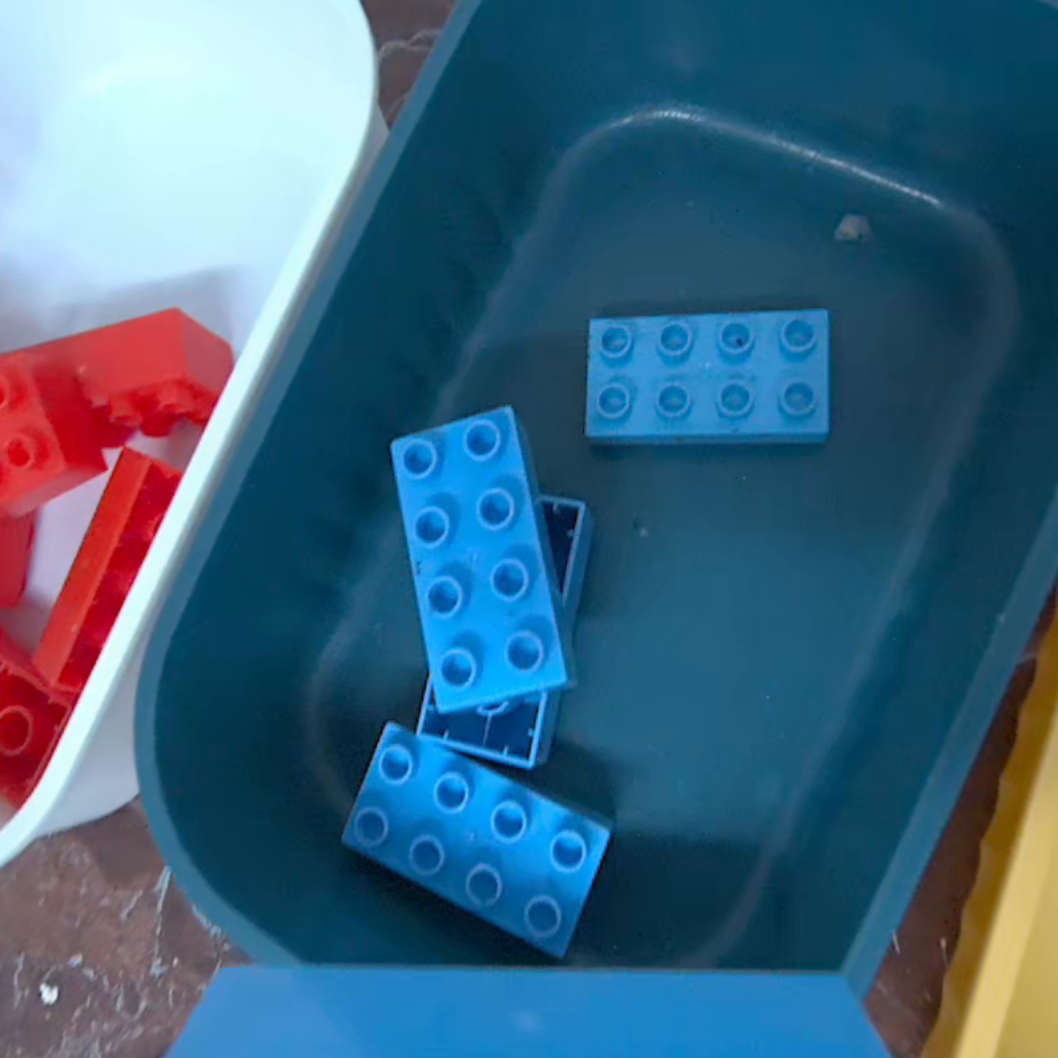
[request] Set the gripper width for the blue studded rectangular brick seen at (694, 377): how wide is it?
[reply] 3.3 centimetres
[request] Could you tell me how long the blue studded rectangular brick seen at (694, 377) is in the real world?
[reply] 6.3 centimetres
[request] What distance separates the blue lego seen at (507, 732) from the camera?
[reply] 22.8 centimetres
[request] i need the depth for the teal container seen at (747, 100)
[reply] 24.7 centimetres
